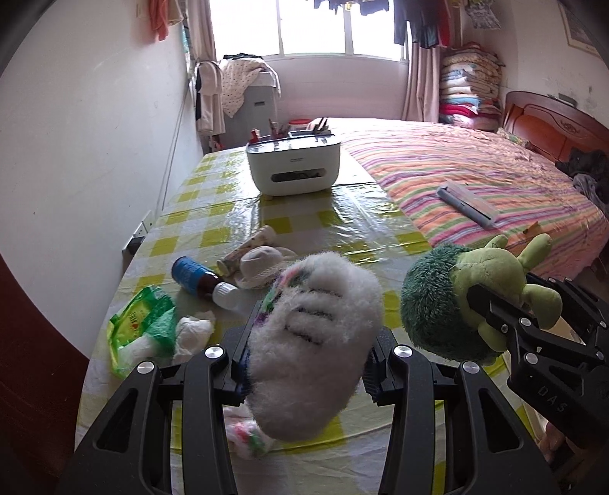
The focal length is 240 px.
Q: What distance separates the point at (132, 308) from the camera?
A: ~24.2 cm
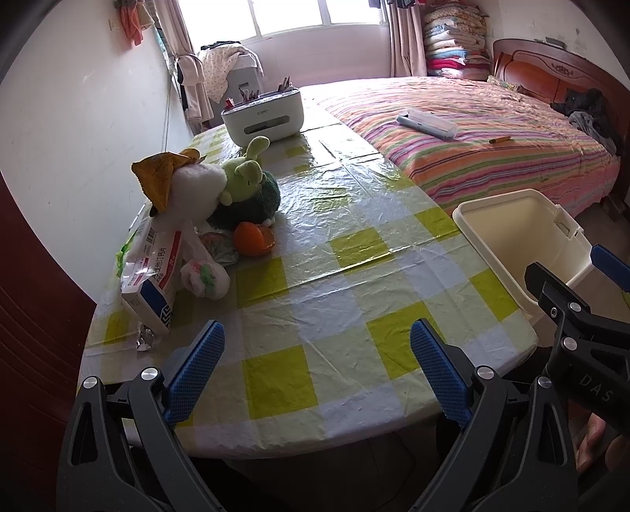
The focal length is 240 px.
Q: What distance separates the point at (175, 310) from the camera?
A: ~24.6 cm
